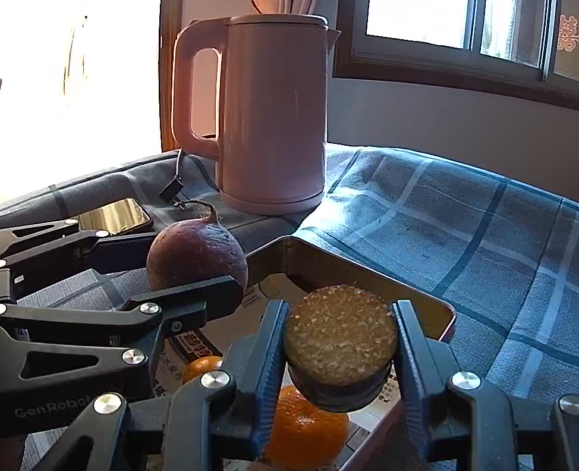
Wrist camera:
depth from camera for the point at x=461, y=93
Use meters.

Depth: 1.227 meters.

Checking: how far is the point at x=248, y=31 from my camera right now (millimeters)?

Roughly 344 millimeters from the viewpoint.

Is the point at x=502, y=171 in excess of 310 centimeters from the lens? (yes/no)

No

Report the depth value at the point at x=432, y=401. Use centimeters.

Approximately 7.1 centimeters.

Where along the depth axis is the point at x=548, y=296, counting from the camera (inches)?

10.7 inches or so.

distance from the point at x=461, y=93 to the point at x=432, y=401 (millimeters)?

Roughly 1443 millimeters in a straight line.

